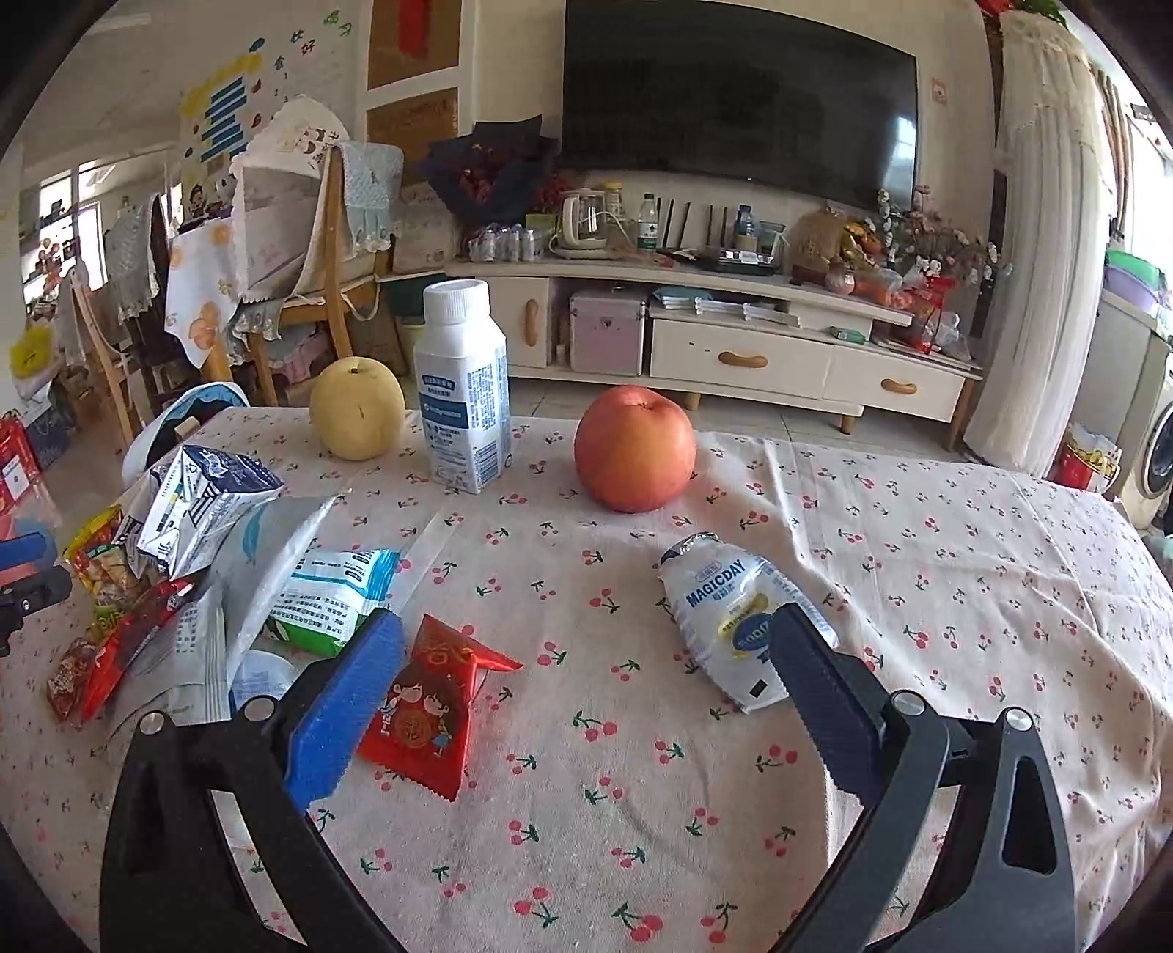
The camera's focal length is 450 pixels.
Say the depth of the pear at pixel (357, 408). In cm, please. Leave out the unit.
29.9
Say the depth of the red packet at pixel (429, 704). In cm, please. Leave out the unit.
15.5
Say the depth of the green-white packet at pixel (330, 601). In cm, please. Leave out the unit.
19.1
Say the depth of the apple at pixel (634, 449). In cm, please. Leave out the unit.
26.0
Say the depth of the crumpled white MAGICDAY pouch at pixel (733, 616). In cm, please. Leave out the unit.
19.3
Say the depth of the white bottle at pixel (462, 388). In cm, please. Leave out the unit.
25.5
